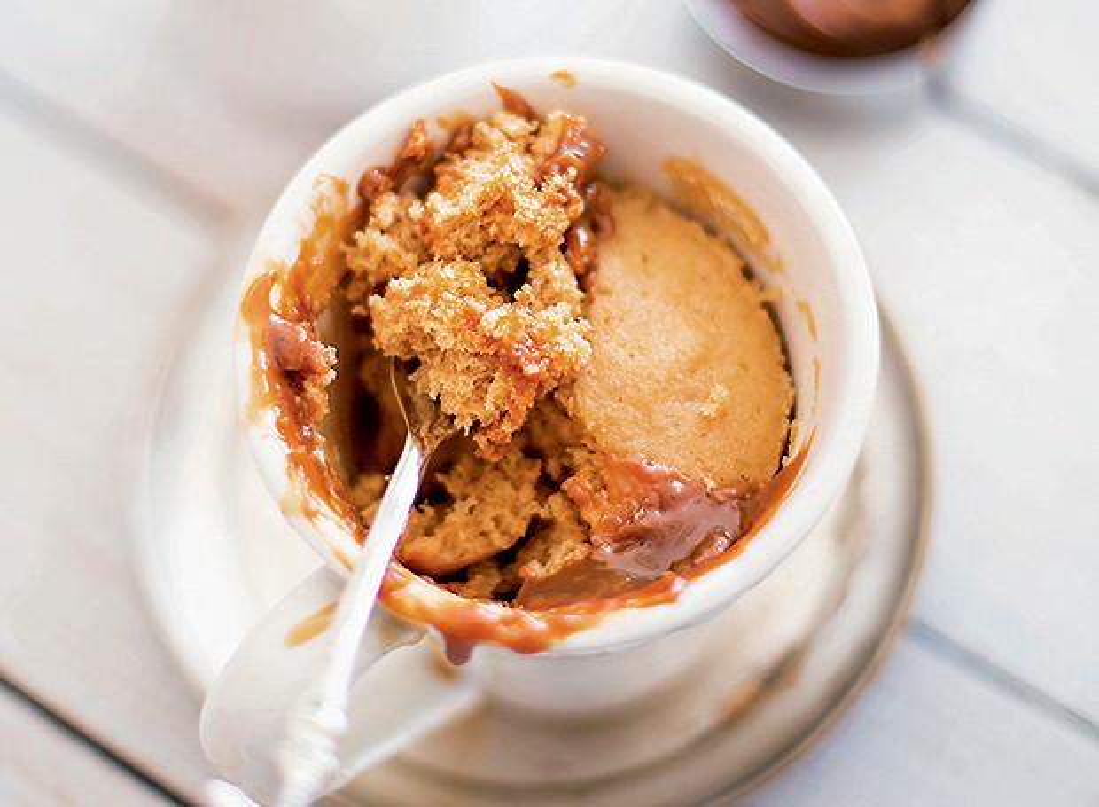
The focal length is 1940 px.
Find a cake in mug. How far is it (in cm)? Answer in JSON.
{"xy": [543, 366], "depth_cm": 26.1}
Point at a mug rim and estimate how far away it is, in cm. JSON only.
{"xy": [826, 446], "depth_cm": 25.2}
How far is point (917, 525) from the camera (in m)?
0.30
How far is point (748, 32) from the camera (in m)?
0.34
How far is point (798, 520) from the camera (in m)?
0.25
